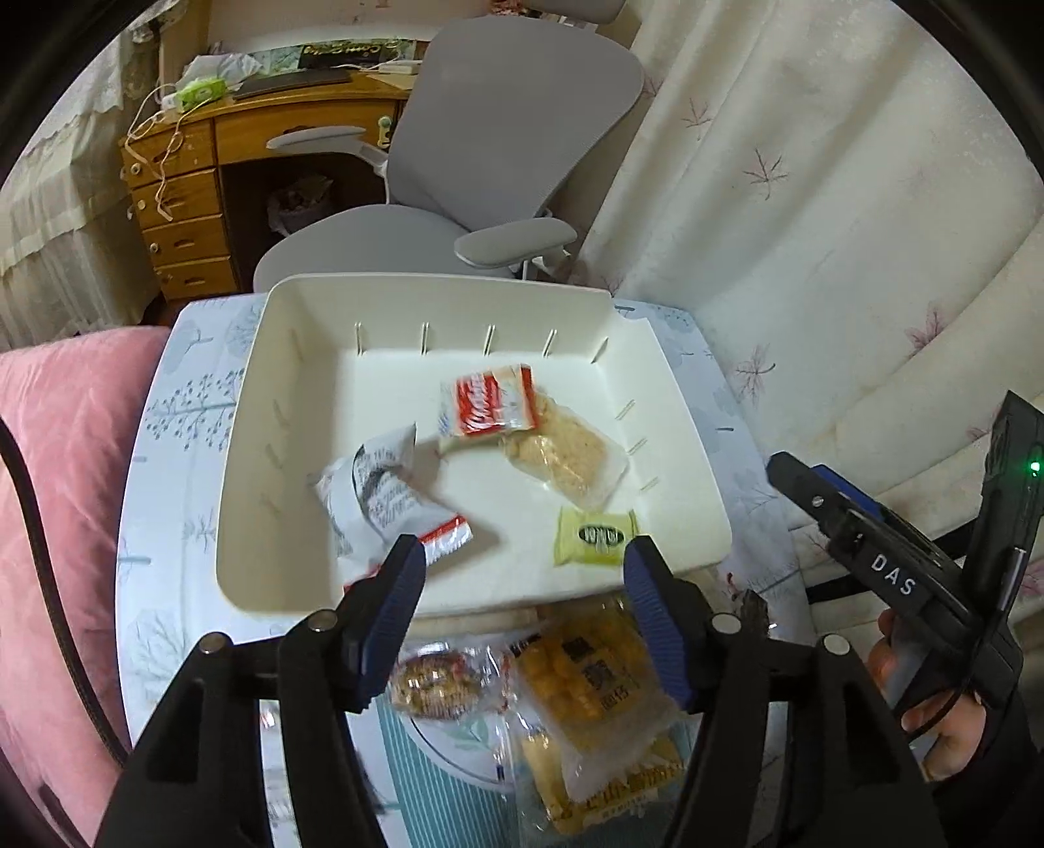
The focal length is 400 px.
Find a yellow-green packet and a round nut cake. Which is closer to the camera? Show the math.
Yellow-green packet: pixel (596, 537), depth ≈ 28.8 cm
Round nut cake: pixel (434, 684), depth ≈ 20.0 cm
Depths: 20.0 < 28.8
Answer: round nut cake
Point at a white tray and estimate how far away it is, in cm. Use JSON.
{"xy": [443, 283], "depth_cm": 29.0}
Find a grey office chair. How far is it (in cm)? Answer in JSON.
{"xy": [496, 156], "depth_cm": 57.7}
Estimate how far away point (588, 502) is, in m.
0.315
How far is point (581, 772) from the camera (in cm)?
15.6
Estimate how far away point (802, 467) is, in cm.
15.3
